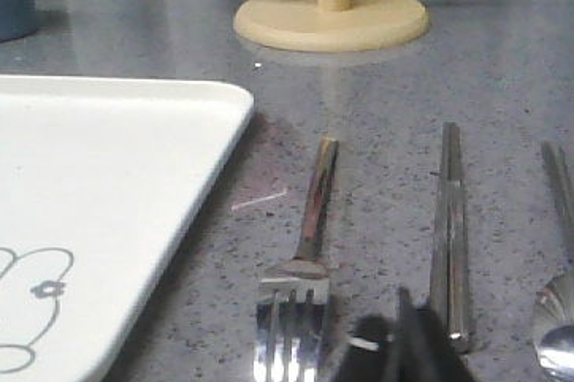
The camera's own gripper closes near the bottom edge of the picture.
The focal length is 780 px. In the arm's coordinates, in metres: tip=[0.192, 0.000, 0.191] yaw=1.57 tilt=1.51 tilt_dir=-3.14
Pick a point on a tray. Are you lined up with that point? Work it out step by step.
Tray: pixel (45, 197)
Spot straight below the gripper: below the image
Offset right in the image ≈ -0.157 m
Offset up in the image ≈ 0.213 m
Image right, in the arm's axes = (cos(yaw), sin(yaw)) = (cos(1.57), sin(1.57)) = (0.001, 1.000)
Image up, in the arm's axes = (-sin(yaw), cos(yaw)) = (-1.000, 0.001)
Move = offset right · image right + offset up · image up = -0.157 · (0.001, 1.000) + 0.213 · (-1.000, 0.001) = (-0.213, -0.157) m
Target = tip + move = (0.192, 0.000) + (-0.213, -0.157) = (-0.021, -0.157) m
Length of the move = √((-0.213)² + (-0.157)²) = 0.265 m
Lined up (within 0.02 m)? 0.265 ≥ 0.02, so no
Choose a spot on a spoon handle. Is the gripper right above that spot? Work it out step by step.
Spoon handle: pixel (555, 165)
Spot straight below the gripper: below the image
Offset right in the image ≈ 0.073 m
Offset up in the image ≈ 0.251 m
Image right, in the arm's axes = (cos(yaw), sin(yaw)) = (cos(1.57), sin(1.57)) = (0.001, 1.000)
Image up, in the arm's axes = (-sin(yaw), cos(yaw)) = (-1.000, 0.001)
Move = offset right · image right + offset up · image up = 0.073 · (0.001, 1.000) + 0.251 · (-1.000, 0.001) = (-0.251, 0.073) m
Target = tip + move = (0.192, 0.000) + (-0.251, 0.073) = (-0.059, 0.073) m
Length of the move = √((-0.251)² + 0.073²) = 0.261 m
Lined up (within 0.02 m)? 0.261 ≥ 0.02, so no
